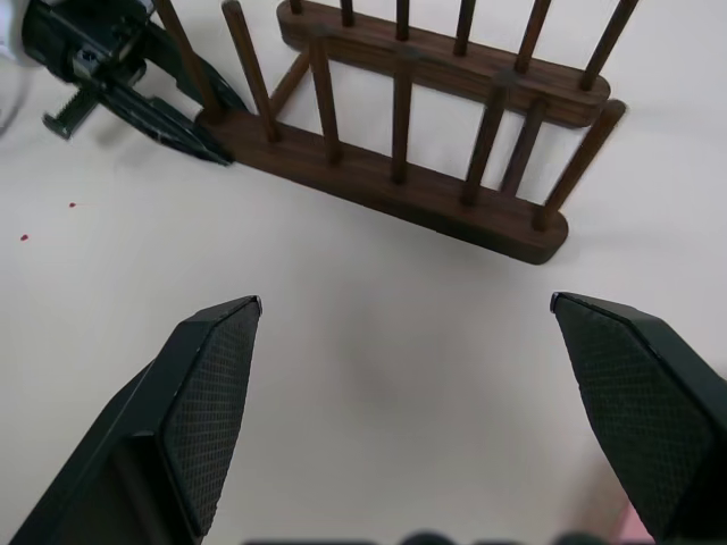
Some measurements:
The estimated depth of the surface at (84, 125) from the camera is 26.8 centimeters.
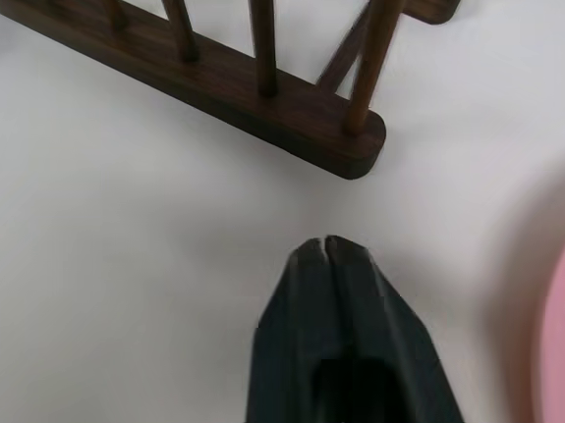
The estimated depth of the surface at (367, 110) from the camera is 13.5 centimeters.
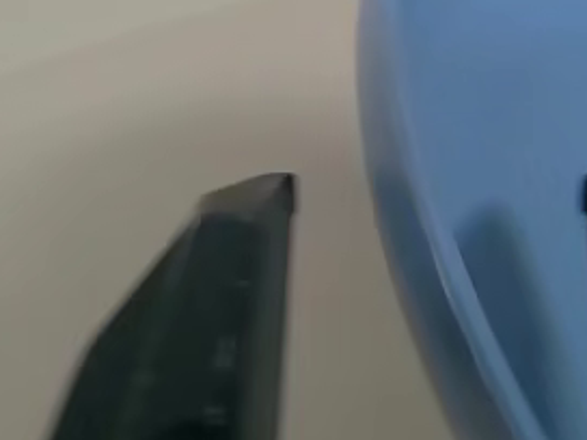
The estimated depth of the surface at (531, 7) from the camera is 17.3 centimeters.
